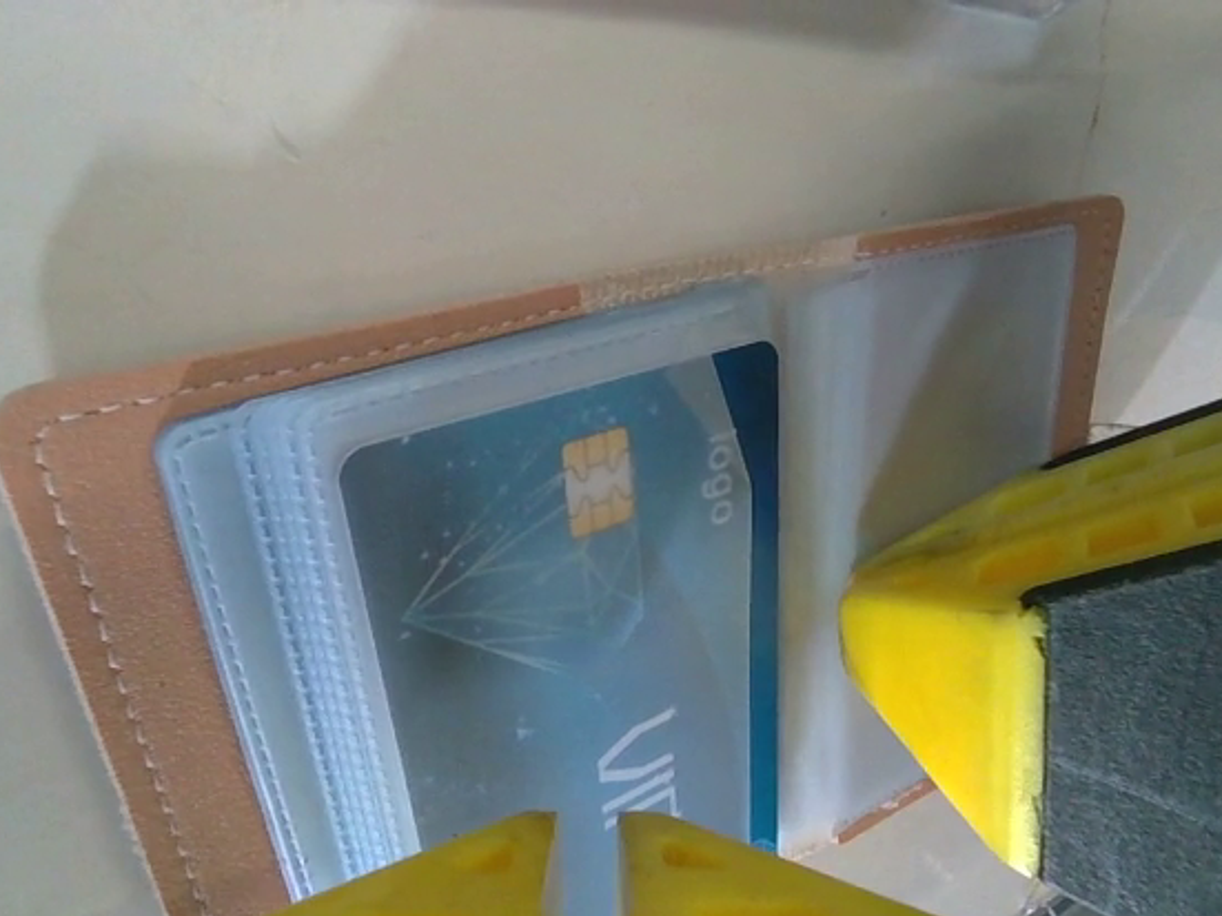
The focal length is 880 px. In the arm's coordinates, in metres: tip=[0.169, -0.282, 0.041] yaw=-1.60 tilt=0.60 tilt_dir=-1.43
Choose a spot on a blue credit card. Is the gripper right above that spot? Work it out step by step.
Blue credit card: pixel (568, 553)
Where the gripper would land: (530, 798)
Error right in the image ~ 0.005 m
Error up in the image ~ 0.030 m
Image right, in the arm's axes = (cos(yaw), sin(yaw)) = (cos(-1.60), sin(-1.60)) = (-0.029, -1.000)
Image up, in the arm's axes = (-sin(yaw), cos(yaw)) = (1.000, -0.029)
Move = error right * image right + error up * image up = 0.005 * (-0.029, -1.000) + 0.030 * (1.000, -0.029) = (0.030, -0.006) m
New position = tip + move = (0.169, -0.282) + (0.030, -0.006) = (0.199, -0.288) m
Length of the move = sqrt(0.030**2 + (-0.006)**2) = 0.031 m
Lined up (within 0.02 m)? 0.031 >= 0.02, so no
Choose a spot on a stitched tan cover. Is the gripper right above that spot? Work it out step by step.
Stitched tan cover: pixel (72, 442)
Where the gripper would land: (530, 798)
Error right in the image ~ -0.038 m
Error up in the image ~ 0.047 m
Image right, in the arm's axes = (cos(yaw), sin(yaw)) = (cos(-1.60), sin(-1.60)) = (-0.029, -1.000)
Image up, in the arm's axes = (-sin(yaw), cos(yaw)) = (1.000, -0.029)
Move = error right * image right + error up * image up = -0.038 * (-0.029, -1.000) + 0.047 * (1.000, -0.029) = (0.048, 0.037) m
New position = tip + move = (0.169, -0.282) + (0.048, 0.037) = (0.217, -0.245) m
Length of the move = sqrt(0.048**2 + 0.037**2) = 0.061 m
Lined up (within 0.02 m)? 0.061 >= 0.02, so no
